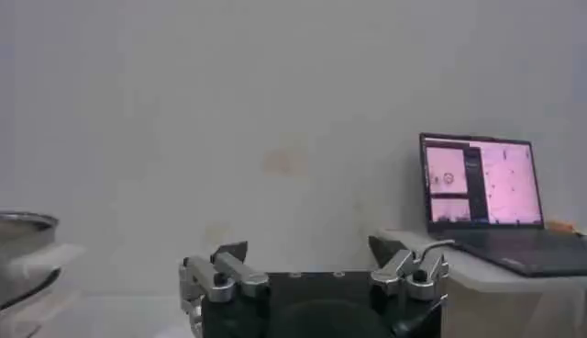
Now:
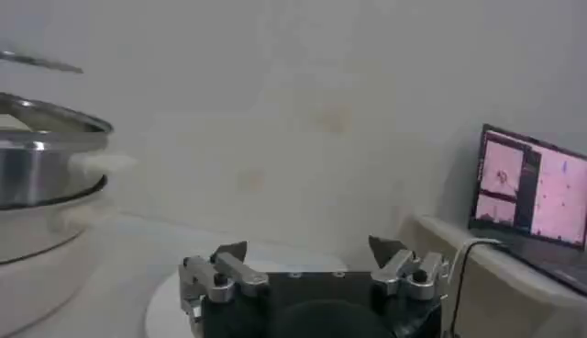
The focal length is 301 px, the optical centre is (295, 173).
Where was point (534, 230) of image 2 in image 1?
[492, 220]
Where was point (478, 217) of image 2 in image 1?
[435, 220]
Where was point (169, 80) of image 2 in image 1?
[119, 160]
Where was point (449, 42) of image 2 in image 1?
[370, 69]
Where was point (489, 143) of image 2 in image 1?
[428, 150]
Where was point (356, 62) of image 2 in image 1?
[289, 105]
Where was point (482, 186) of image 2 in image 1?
[432, 191]
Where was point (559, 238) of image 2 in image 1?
[517, 222]
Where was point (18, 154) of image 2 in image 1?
out of view
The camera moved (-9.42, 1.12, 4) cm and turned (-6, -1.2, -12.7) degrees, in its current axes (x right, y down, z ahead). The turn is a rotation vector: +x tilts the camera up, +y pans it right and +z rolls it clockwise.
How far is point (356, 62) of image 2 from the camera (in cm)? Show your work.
In image 1: (289, 105)
Lens distortion: small
Corrected for the turn = (289, 105) rotated by (6, 1.2, 12.7) degrees = (314, 72)
Shift in x = 314 - 356 = -42 px
Pixels from centre = 314 - 295 = 19 px
Depth = (focal length * move right - pixels from centre * move ahead) / shift = (301 * (-9.42) - 19 * 4) / (-42) = (-2835.42 - 76) / (-42) = -2911.42 / (-42) = 69.3 cm
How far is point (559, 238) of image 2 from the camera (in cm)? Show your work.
In image 1: (517, 222)
Lens distortion: small
Corrected for the turn = (517, 222) rotated by (6, 1.2, 12.7) degrees = (510, 239)
Shift in x = 510 - 559 = -49 px
Pixels from centre = 510 - 295 = 215 px
Depth = (focal length * move right - pixels from centre * move ahead) / shift = (301 * (-9.42) - 215 * 4) / (-49) = (-2835.42 - 860) / (-49) = -3695.42 / (-49) = 75.4 cm
